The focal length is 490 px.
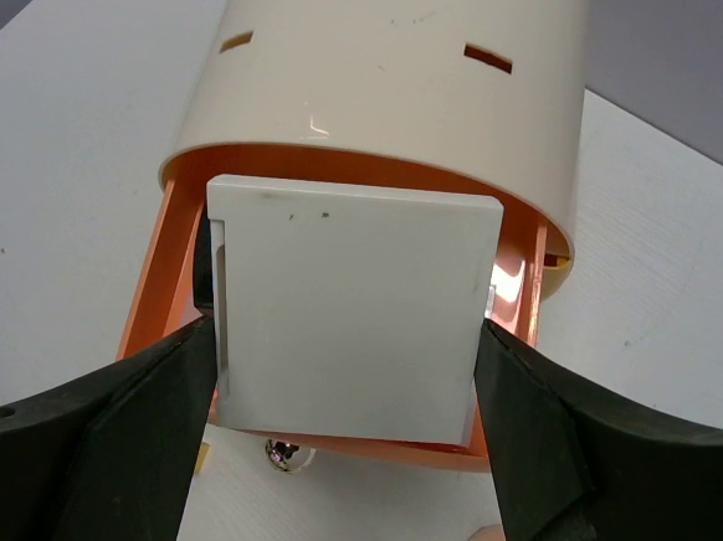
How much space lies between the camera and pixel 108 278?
1.569 ft

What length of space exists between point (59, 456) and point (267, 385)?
76 mm

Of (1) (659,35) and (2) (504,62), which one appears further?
(1) (659,35)

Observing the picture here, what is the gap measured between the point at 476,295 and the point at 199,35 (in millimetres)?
544

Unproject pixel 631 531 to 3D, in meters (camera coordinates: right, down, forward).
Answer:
(0.037, 0.036, 0.065)

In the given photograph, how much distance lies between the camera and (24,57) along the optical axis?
0.587 meters

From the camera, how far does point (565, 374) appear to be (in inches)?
3.90

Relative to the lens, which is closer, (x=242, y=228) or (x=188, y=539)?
(x=242, y=228)

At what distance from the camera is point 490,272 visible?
13.3 centimetres

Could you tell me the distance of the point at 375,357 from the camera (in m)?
0.141

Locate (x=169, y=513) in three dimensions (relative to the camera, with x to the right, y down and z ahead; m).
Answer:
(-0.044, 0.056, 0.111)

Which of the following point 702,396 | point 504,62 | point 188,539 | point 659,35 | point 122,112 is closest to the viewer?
point 504,62

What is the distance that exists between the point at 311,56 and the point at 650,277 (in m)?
0.337

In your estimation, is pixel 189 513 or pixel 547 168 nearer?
pixel 547 168

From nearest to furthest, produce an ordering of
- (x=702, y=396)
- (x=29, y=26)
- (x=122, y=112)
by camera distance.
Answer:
(x=702, y=396), (x=122, y=112), (x=29, y=26)

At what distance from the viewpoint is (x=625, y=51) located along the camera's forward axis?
460mm

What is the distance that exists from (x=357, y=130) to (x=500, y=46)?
0.250 ft

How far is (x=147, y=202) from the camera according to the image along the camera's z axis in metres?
0.497

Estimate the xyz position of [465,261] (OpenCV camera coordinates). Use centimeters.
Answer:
(2.8, -0.3, 13.2)

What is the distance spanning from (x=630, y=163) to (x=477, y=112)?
305 millimetres

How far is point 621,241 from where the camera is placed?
0.408 meters

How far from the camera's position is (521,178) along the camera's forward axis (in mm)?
194

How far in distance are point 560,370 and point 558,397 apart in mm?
16
